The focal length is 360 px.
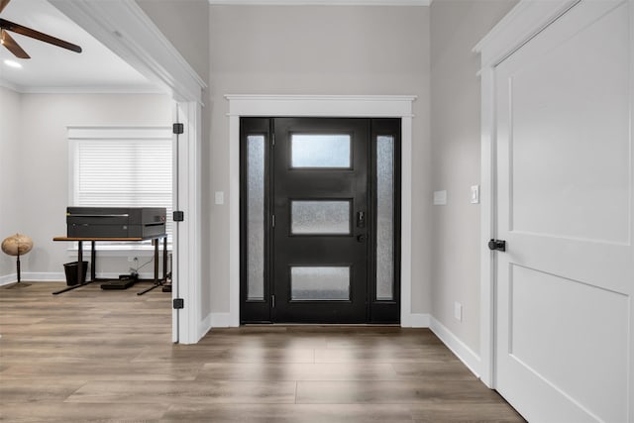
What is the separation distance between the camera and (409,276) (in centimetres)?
332

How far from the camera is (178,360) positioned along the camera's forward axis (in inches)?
102

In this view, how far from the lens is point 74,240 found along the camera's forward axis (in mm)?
4746

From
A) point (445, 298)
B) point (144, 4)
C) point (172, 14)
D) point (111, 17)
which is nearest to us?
point (111, 17)

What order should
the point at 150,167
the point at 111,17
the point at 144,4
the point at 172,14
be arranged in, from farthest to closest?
the point at 150,167 > the point at 172,14 > the point at 144,4 > the point at 111,17

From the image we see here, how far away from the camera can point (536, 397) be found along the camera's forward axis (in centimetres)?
179

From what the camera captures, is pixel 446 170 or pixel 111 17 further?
pixel 446 170

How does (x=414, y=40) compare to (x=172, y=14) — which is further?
(x=414, y=40)

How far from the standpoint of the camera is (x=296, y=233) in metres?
3.38

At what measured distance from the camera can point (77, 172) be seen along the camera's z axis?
541cm

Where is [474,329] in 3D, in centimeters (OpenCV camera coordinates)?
(106, 80, 245)

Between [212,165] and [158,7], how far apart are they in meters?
1.35

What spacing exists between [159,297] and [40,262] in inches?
93.0

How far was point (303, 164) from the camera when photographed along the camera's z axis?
3.35 m

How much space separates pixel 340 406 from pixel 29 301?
13.6 ft

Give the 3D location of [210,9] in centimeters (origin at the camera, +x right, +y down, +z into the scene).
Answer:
(-96, -183, 328)

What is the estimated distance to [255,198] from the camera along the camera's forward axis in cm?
336

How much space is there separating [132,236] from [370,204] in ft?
10.7

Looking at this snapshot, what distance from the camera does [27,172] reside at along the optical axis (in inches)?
210

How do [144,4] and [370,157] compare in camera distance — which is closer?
[144,4]

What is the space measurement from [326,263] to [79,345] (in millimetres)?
2117

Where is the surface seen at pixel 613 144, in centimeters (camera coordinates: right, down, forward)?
(110, -25, 135)

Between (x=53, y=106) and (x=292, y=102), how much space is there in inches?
167
